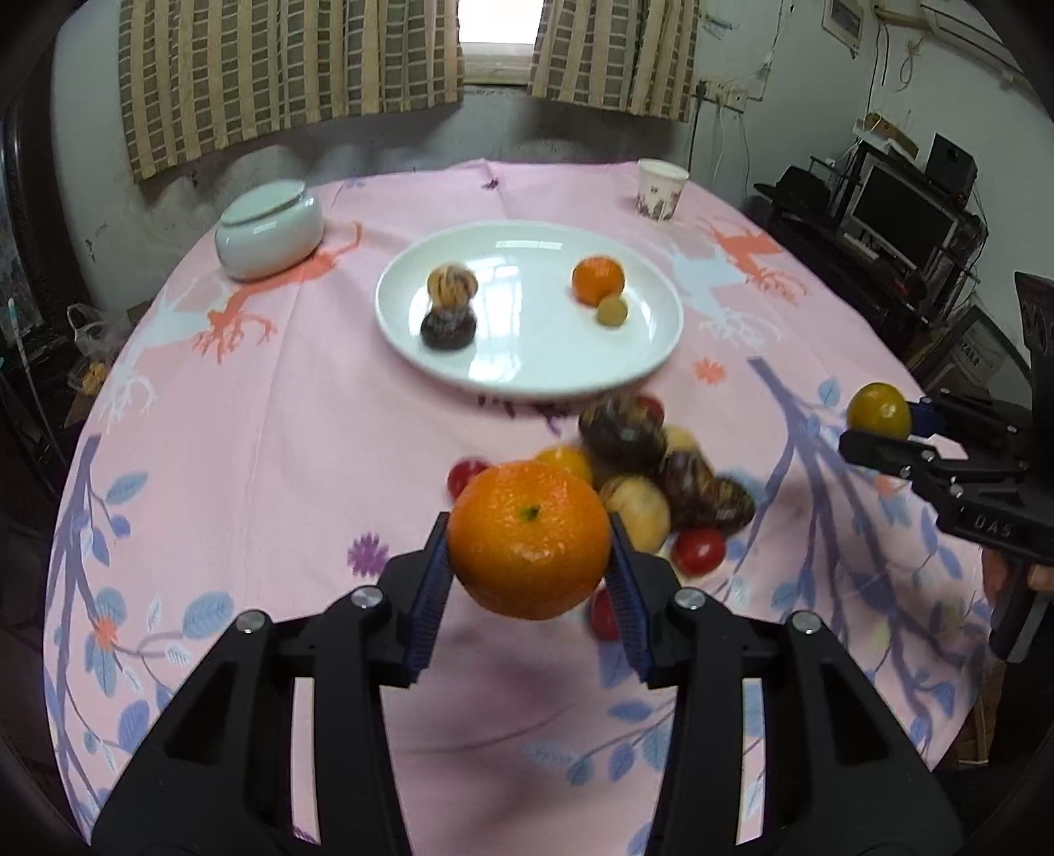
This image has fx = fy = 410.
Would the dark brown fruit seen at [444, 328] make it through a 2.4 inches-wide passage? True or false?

true

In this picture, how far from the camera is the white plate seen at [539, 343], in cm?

31.3 centimeters

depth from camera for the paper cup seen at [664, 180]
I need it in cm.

44.0 centimeters

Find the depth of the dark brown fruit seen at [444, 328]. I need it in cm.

28.3 centimeters

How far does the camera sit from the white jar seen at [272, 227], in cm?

33.4 centimeters

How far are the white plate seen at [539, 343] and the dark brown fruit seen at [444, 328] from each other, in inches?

3.0 inches

